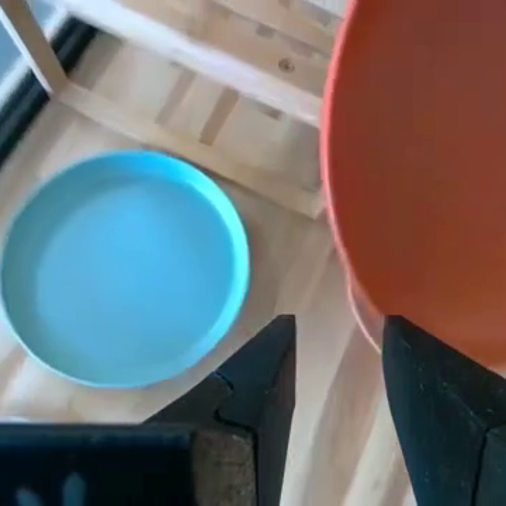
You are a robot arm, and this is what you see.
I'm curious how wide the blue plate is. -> Approximately 18.7 centimeters.
